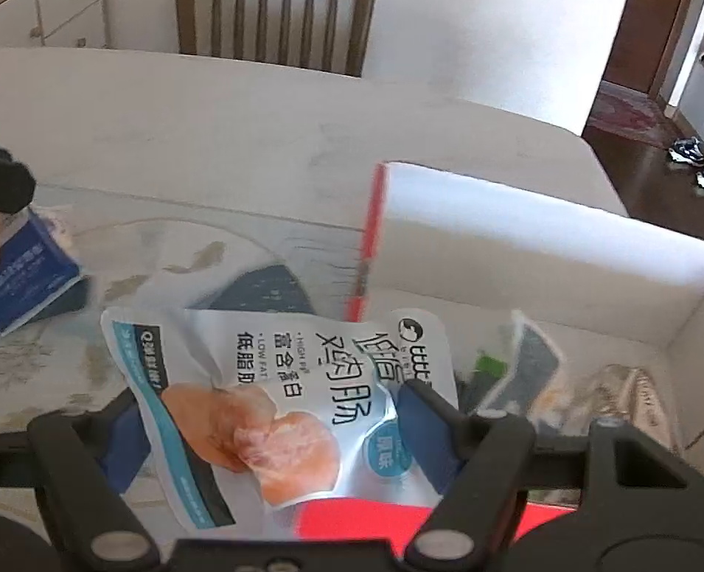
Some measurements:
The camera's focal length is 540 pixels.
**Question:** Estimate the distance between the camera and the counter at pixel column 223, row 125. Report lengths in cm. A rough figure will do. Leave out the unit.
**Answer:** 56

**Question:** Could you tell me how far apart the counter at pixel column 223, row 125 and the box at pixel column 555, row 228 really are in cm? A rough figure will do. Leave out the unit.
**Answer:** 36

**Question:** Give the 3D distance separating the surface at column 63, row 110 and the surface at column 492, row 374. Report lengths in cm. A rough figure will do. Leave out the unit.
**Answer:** 54

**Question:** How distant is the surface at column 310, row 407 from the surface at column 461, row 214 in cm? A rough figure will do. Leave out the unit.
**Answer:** 27

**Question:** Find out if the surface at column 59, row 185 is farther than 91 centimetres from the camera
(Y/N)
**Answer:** N

